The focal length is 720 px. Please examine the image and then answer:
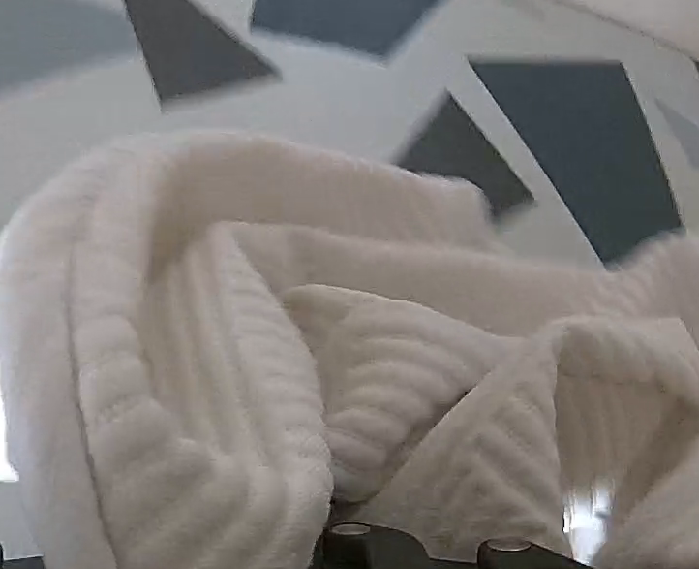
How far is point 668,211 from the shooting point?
1.068ft

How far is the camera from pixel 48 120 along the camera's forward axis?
249mm

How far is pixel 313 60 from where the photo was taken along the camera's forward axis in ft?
1.02

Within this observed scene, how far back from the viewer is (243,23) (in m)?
0.32

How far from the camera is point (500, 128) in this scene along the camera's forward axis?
32.1 centimetres

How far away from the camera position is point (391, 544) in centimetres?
9.8

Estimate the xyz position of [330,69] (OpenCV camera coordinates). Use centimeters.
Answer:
(-0.6, -9.4, 31.1)

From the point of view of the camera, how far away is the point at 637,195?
12.81 inches

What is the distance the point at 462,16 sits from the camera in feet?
1.22

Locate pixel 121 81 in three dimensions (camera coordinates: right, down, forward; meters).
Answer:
(-0.088, -0.081, 0.272)

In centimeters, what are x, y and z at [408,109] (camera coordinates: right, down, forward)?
(2.6, -7.5, 30.9)

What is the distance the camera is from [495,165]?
0.999 feet

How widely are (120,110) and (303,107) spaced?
7.3 cm
